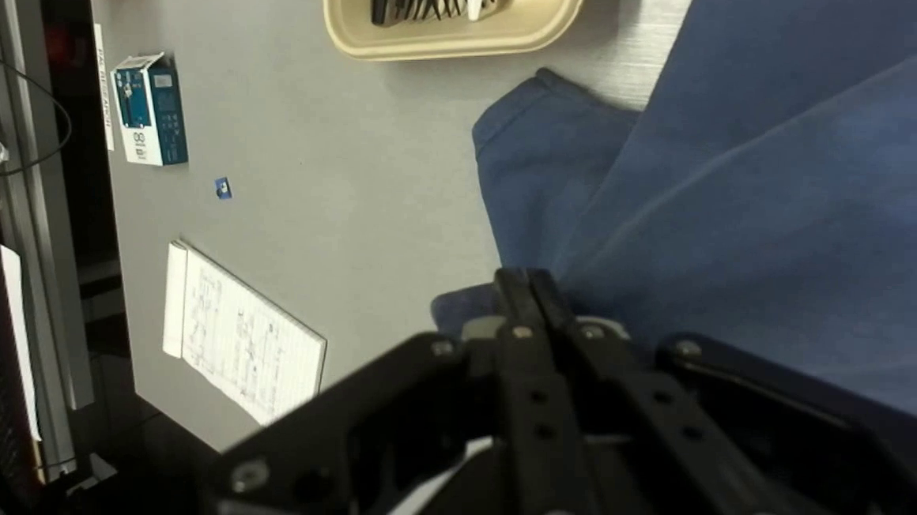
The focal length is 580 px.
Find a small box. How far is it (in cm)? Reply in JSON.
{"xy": [152, 113], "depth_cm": 50.2}
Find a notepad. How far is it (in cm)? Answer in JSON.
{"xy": [245, 333], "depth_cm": 53.1}
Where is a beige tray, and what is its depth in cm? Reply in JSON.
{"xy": [450, 47], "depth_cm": 28.4}
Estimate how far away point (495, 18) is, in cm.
29.3
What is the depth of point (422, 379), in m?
0.109
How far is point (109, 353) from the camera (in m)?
0.789
